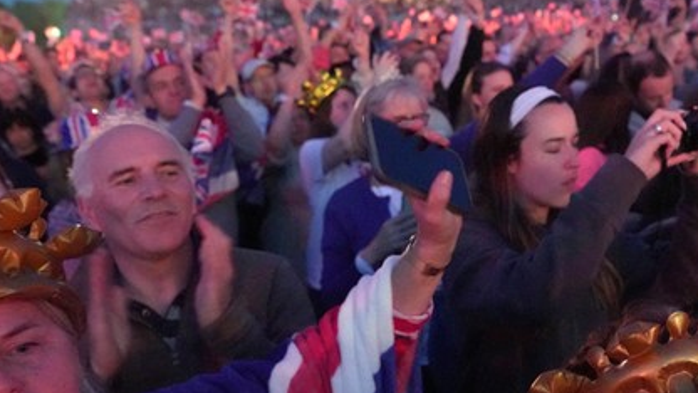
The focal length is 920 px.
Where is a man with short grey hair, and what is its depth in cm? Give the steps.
Pixel: (170, 267)
Edge pixels: (96, 130), (220, 365)
Size in the image = √((220 − 96)² + (365 − 130)²) = 266 px
Actual size ≈ 41.6 cm
Depth = focal length × actual size / size in the image = 920 × 41.6 / 266 = 143.9 cm
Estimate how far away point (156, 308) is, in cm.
144.0
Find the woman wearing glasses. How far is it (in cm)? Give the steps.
Pixel: (368, 199)
Edge pixels: (338, 304), (401, 78)
Size in the image = √((401 − 338)² + (304 − 78)²) = 235 px
Actual size ≈ 53.8 cm
Depth = focal length × actual size / size in the image = 920 × 53.8 / 235 = 210.6 cm
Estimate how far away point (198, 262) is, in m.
1.500
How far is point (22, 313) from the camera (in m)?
0.967
